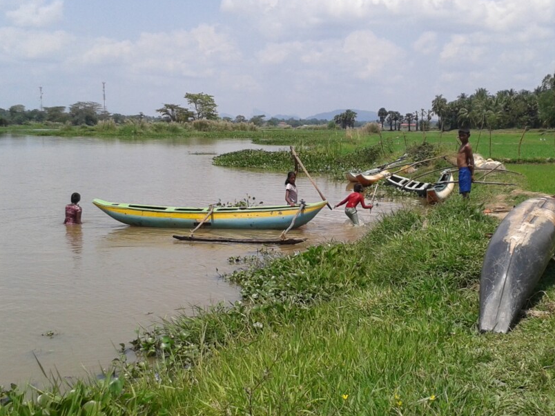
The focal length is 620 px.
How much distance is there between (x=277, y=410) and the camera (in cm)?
359

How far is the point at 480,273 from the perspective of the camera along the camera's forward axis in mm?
6201

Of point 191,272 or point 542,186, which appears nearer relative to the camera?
point 191,272

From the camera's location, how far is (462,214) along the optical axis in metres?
8.33

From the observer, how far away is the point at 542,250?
6.01 m

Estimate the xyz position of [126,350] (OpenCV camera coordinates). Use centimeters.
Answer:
(-158, 150, 655)

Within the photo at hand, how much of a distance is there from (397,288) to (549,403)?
3013 millimetres

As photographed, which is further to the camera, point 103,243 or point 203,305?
point 103,243

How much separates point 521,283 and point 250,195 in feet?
50.7

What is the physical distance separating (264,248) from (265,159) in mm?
20339

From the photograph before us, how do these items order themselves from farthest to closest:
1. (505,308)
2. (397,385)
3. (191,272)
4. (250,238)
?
1. (250,238)
2. (191,272)
3. (505,308)
4. (397,385)

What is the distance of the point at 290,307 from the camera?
266 inches

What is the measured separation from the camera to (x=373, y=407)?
3.25m

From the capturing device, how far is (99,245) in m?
13.0

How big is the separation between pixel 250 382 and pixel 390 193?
16.6m

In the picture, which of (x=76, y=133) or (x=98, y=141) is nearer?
(x=98, y=141)

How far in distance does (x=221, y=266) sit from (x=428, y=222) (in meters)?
3.77

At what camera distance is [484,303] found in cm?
534

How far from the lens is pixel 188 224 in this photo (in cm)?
1377

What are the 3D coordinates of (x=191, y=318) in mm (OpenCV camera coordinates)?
(-924, 1195, 6702)

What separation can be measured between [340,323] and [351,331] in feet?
1.47

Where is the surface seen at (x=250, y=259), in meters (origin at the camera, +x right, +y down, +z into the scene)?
(-0.46, 0.89, 10.79)

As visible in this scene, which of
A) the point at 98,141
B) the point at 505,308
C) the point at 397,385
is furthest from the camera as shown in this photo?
the point at 98,141
